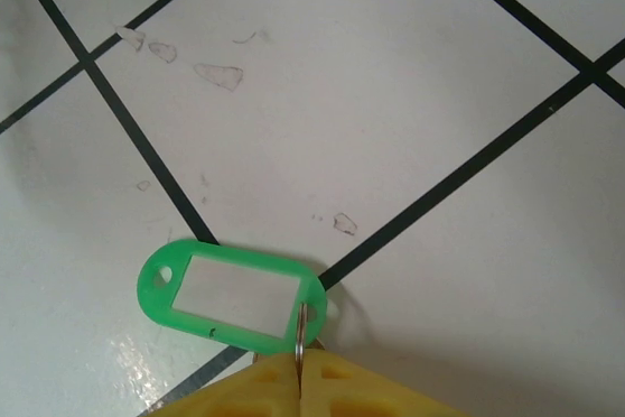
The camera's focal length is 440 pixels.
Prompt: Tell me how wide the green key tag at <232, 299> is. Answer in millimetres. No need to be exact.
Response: 23 mm

